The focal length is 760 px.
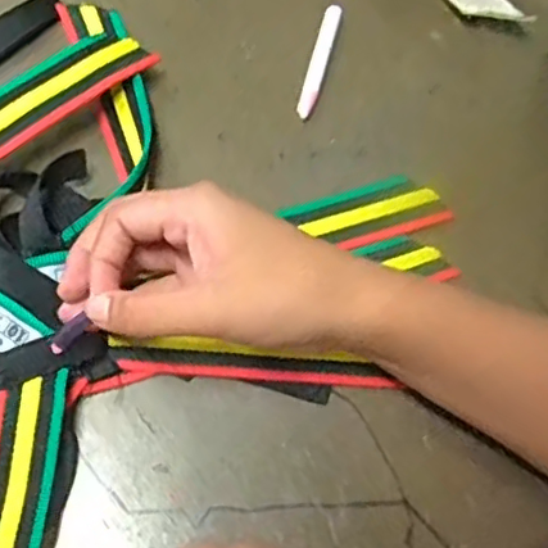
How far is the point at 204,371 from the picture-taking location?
35.1 cm

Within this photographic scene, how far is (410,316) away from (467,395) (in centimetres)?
4.2

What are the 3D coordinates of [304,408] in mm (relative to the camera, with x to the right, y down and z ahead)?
(13, 64, 355)

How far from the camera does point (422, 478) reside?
35.0 centimetres

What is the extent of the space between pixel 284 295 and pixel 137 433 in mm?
101

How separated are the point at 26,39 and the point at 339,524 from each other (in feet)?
0.953

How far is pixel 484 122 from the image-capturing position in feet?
1.404

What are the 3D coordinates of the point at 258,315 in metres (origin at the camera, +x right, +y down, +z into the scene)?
(-0.007, 0.017, 0.293)

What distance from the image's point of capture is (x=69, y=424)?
1.083 feet

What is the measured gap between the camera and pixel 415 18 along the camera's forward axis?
0.436 meters

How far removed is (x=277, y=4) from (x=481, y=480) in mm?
266

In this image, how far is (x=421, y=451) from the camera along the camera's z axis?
0.353 metres

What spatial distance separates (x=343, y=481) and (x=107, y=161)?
0.647 ft

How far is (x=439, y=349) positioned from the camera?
31.2cm

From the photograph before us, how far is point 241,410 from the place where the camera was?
1.147ft

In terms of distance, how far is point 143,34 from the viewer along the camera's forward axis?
410mm

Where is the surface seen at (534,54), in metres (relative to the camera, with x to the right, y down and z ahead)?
(0.133, -0.112, 0.436)
